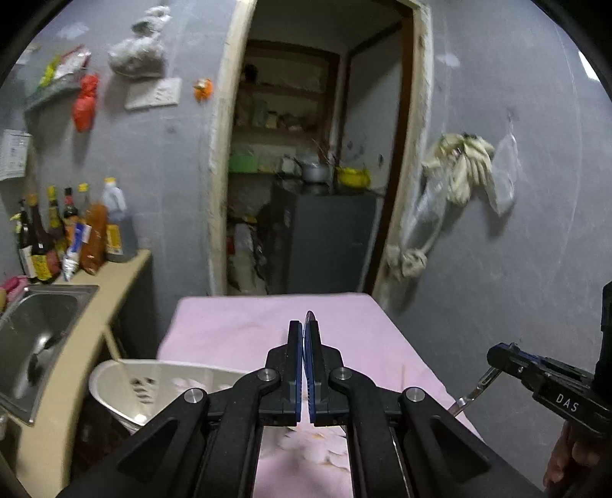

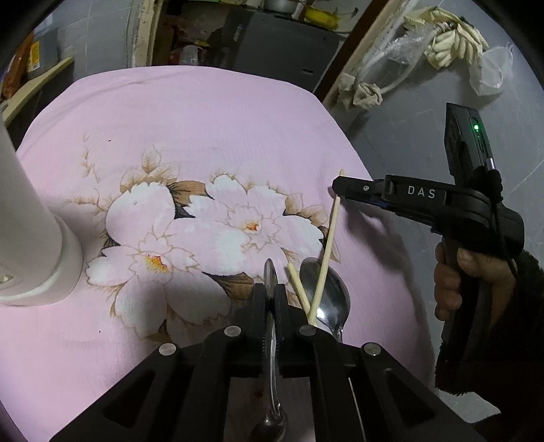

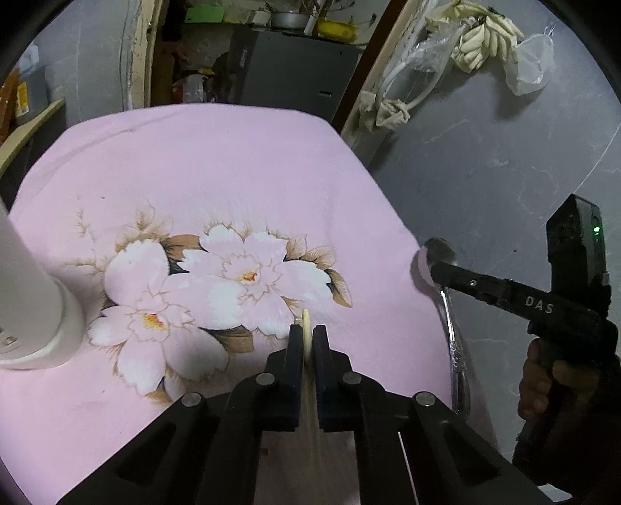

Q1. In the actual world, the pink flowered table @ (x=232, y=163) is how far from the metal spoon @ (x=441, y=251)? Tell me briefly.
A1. 224 millimetres or so.

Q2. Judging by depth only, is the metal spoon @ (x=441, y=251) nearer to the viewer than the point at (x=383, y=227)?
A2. yep

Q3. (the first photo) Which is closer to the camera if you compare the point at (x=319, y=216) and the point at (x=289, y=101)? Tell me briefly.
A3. The point at (x=319, y=216) is closer.

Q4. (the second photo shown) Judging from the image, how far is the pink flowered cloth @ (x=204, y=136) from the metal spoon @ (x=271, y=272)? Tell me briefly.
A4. Close to 139 millimetres.

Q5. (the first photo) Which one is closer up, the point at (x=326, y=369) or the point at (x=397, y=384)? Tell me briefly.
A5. The closer one is the point at (x=326, y=369).

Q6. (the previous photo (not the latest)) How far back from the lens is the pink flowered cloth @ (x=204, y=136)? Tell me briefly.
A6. Looks like 174 millimetres.

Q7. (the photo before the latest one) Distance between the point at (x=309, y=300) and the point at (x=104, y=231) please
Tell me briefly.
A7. Around 148 millimetres, point to point.

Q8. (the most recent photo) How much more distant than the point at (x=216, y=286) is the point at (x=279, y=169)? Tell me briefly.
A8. It's 87 millimetres farther away.

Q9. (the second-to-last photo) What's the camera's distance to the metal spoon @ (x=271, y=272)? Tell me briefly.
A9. Roughly 133 millimetres.

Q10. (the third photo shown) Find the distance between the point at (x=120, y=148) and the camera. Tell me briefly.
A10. That's 172 millimetres.

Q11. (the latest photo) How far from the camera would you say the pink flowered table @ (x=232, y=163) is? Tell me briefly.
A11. It's about 216 millimetres away.

